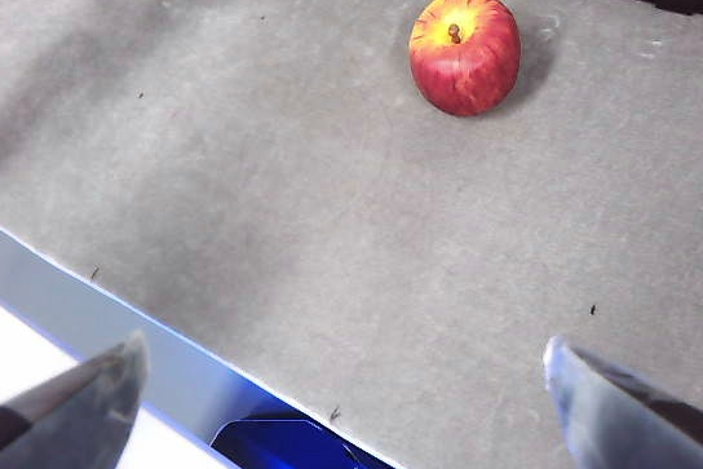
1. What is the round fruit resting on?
The fruit is resting on a grey surface.
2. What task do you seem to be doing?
Reaching to pick up an apple.
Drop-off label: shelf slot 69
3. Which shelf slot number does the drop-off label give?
The drop-off label gives shelf slot 69.
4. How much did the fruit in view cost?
Can't tell from the photo.
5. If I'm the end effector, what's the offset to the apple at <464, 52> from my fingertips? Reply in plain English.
To get to the apple at <464, 52>: 68 millimeters right, 52 millimeters up and 249 millimeters forward.
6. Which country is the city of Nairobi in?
Kenya.
